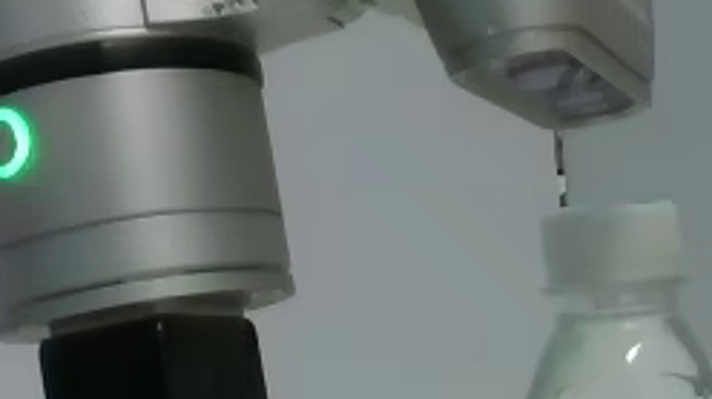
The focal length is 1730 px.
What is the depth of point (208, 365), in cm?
32.2
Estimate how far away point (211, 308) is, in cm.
32.3
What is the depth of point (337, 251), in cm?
90.6
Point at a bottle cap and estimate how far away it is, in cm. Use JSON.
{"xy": [612, 245], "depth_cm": 38.6}
